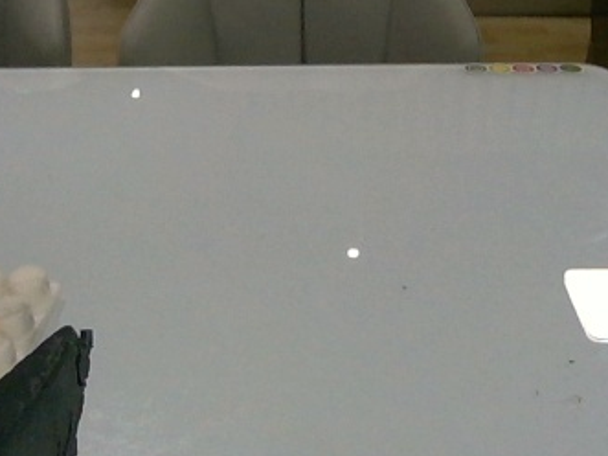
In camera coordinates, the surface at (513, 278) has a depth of 54.2 centimeters.
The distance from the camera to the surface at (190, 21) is 96.9 centimeters.
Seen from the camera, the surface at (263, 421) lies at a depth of 43.0 centimeters.
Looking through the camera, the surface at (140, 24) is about 94.4 centimeters away.
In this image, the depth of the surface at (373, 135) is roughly 73.6 centimeters.
